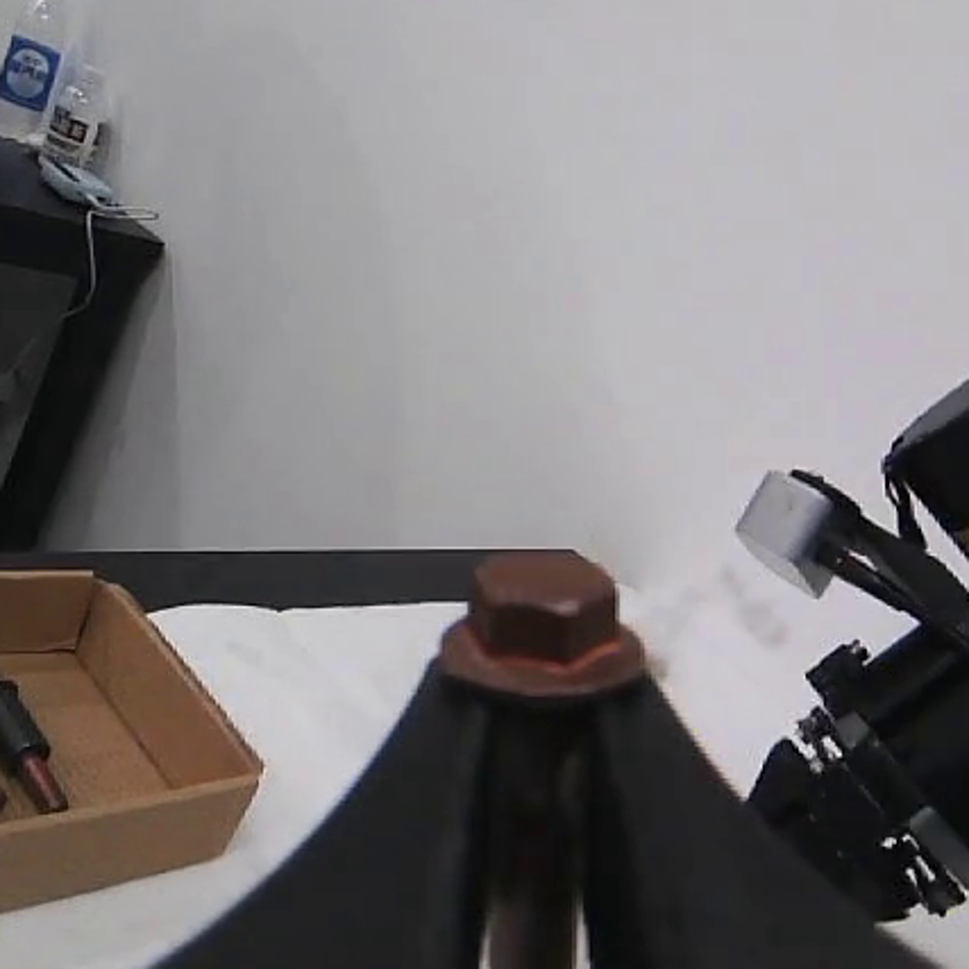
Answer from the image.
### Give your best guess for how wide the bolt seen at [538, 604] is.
It's about 1.3 centimetres across.

